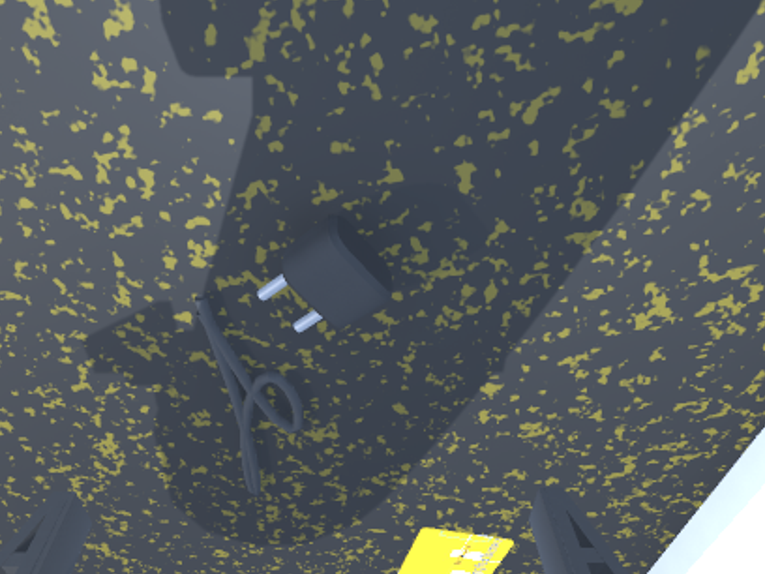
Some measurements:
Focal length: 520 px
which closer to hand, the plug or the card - The plug
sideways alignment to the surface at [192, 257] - Left 4.9 centimetres
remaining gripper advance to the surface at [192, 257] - 10.2 centimetres
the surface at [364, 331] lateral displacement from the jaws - Right 1.5 centimetres
